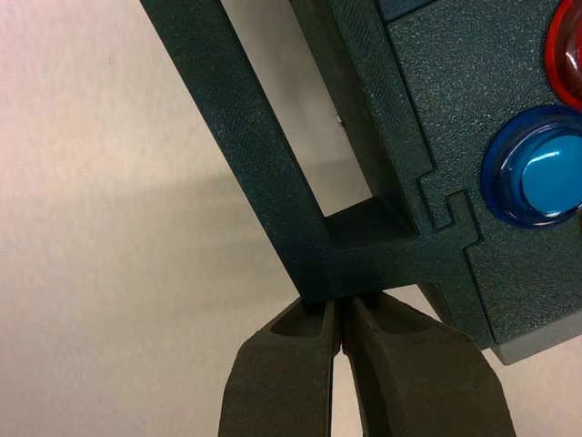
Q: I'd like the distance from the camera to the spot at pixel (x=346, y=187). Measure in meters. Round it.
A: Approximately 0.19 meters.
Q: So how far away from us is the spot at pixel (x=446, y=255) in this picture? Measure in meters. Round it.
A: It's about 0.11 meters away.
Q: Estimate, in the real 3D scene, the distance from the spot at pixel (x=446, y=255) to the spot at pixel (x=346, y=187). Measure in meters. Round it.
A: My estimate is 0.09 meters.
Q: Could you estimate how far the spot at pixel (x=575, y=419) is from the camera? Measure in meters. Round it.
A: About 0.25 meters from the camera.
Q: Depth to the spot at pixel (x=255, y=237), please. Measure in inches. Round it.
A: 8 inches from the camera.
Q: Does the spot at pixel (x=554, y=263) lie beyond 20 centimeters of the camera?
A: No
